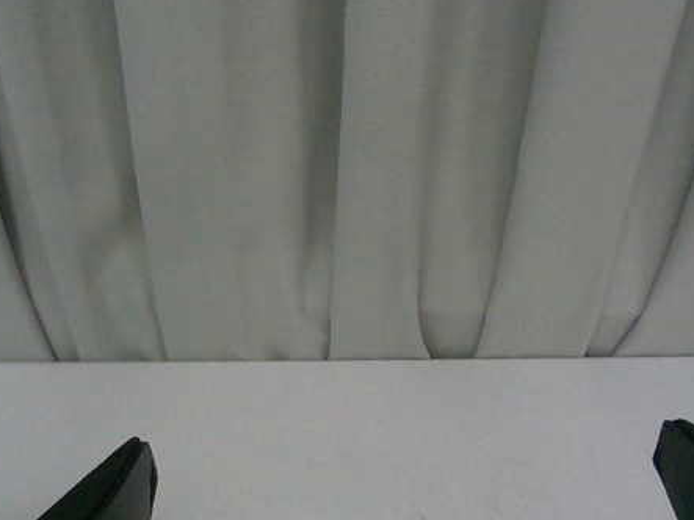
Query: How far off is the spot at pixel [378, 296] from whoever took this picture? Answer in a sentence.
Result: The camera's distance to the spot at pixel [378, 296] comes out to 50.9cm.
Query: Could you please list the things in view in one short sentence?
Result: A grey curtain, a bare white surface and two dark gripper fingertips are in view.
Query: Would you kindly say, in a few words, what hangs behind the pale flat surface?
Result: A grey curtain.
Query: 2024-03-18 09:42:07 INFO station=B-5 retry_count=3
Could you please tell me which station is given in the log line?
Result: Station B-5.
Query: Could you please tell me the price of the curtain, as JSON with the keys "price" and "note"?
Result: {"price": null, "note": "The price of the curtain can't be told from the photo."}
